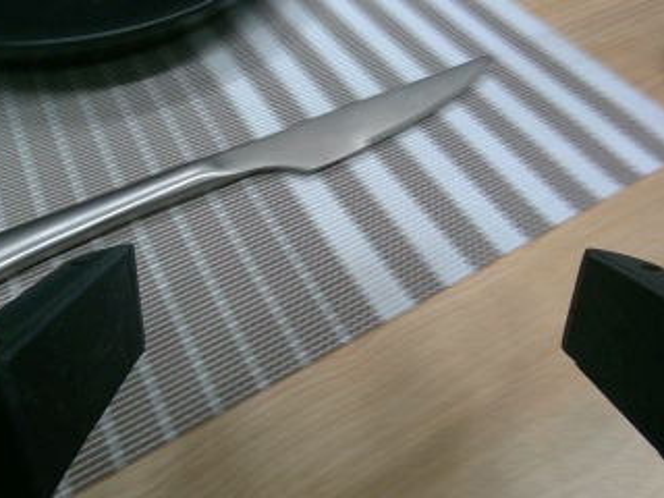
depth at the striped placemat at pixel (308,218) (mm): 146
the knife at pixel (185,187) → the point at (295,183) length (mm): 36
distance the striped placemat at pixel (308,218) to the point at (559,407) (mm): 89
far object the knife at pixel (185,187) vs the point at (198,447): knife at pixel (185,187)
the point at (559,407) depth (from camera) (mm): 121
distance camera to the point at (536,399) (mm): 121
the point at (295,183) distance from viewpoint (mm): 154
